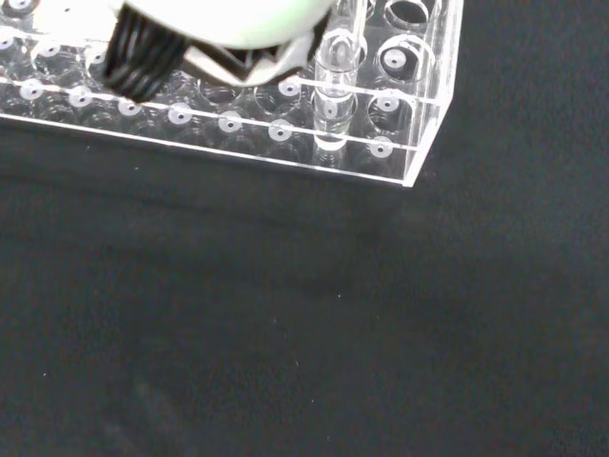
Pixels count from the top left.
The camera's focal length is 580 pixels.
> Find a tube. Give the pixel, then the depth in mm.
(335, 90), 230 mm
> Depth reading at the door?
Not in frame
